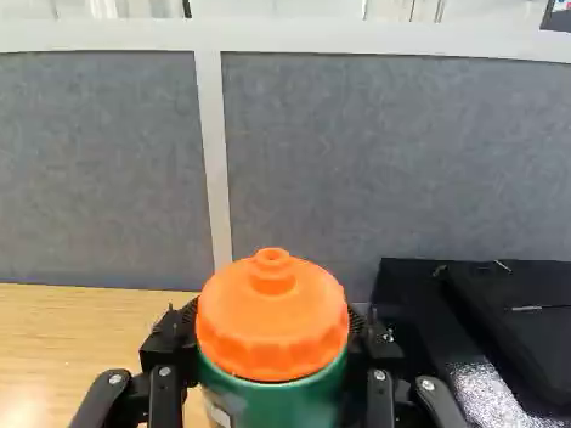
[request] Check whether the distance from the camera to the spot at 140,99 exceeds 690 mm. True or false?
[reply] False
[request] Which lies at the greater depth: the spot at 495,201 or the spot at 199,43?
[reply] spot at 495,201
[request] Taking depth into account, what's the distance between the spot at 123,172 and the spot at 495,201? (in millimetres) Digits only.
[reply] 725
